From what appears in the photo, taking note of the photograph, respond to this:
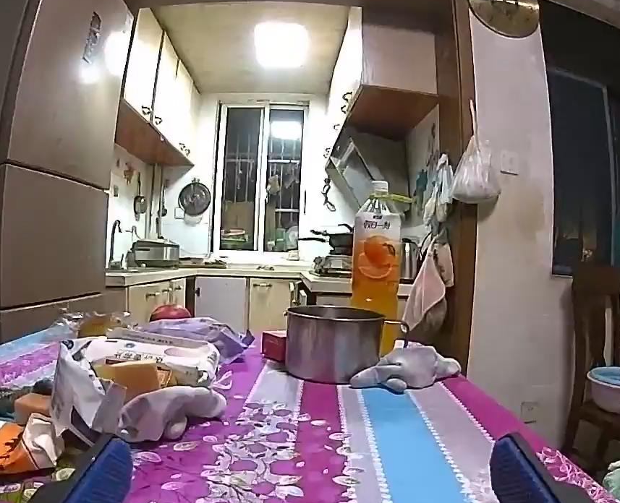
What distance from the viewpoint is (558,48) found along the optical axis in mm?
1739

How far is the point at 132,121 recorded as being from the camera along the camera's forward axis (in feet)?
7.651

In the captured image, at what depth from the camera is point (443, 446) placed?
0.361m

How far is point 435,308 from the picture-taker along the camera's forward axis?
1.609 m

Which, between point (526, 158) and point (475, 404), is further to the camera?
point (526, 158)

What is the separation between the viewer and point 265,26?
8.227 ft

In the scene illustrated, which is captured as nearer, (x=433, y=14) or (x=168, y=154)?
(x=433, y=14)

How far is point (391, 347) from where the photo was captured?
751mm

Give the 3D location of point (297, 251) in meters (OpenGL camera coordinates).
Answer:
(-0.104, 0.004, -3.783)

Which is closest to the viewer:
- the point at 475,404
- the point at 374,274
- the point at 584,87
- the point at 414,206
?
the point at 475,404

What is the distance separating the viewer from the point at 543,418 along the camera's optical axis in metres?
1.568

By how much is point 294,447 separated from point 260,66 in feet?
10.475

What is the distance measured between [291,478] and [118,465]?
0.751 feet

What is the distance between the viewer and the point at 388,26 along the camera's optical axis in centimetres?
187.2

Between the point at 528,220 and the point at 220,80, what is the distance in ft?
8.819

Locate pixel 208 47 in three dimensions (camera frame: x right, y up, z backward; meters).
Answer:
(-0.682, 1.418, -2.770)

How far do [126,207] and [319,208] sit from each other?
1.568 m

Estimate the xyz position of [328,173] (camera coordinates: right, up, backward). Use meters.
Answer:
(0.157, 0.663, -3.705)

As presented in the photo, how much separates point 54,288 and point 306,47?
2.367 metres

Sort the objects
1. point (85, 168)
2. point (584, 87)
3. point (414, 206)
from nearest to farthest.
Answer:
point (85, 168) < point (584, 87) < point (414, 206)

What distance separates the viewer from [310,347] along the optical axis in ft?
1.862

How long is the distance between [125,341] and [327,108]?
11.711 ft

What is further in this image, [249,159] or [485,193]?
[249,159]
